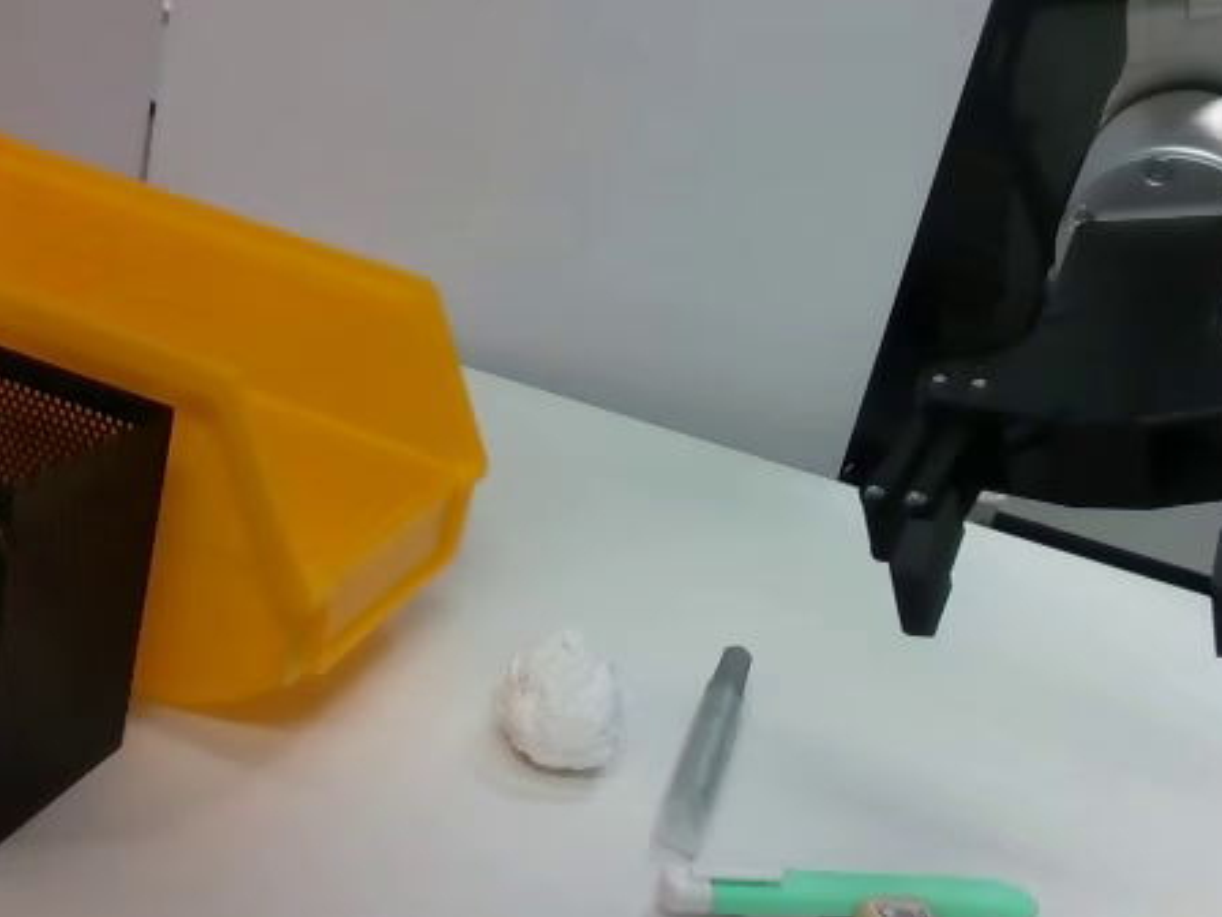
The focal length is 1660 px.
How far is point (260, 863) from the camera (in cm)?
45.6
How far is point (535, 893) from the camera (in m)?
0.47
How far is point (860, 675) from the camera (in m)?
0.65
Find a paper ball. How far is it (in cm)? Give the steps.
Position in the image: (563, 705)
Endpoints: (559, 634), (559, 773)
Size in the image = 773 − 634 = 139 px
Physical size ≈ 4.5 cm
Distance from the camera = focal length × physical size / size in the image = 1660 × 4.5 / 139 = 53.7 cm
